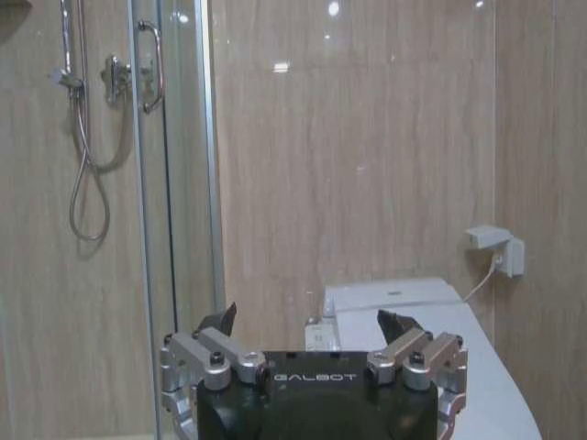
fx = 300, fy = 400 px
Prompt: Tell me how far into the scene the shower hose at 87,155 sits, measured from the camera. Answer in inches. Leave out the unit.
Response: 44.7

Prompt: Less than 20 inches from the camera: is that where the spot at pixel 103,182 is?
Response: No.

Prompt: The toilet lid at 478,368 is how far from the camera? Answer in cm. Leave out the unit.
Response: 67.1

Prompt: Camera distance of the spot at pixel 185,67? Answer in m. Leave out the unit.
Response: 1.010

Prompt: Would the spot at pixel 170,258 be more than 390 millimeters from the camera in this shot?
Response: Yes.

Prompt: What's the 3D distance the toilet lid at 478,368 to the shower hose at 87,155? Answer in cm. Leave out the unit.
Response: 136.9

